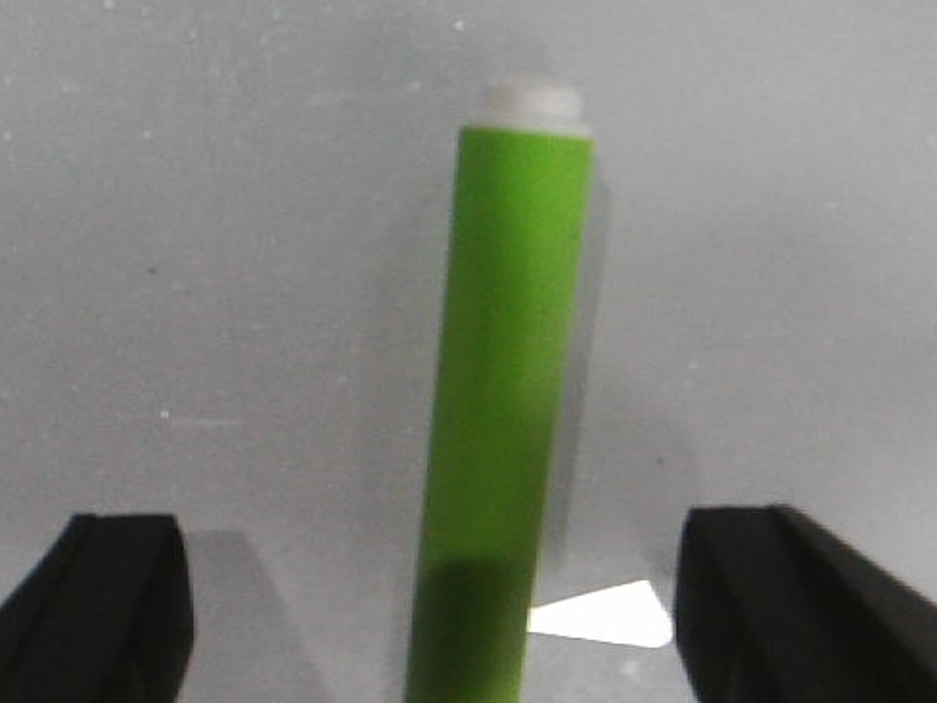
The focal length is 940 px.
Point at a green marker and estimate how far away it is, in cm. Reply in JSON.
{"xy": [525, 148], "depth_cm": 10.2}
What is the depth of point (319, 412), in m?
0.125
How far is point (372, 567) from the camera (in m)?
0.129
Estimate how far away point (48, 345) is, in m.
0.125
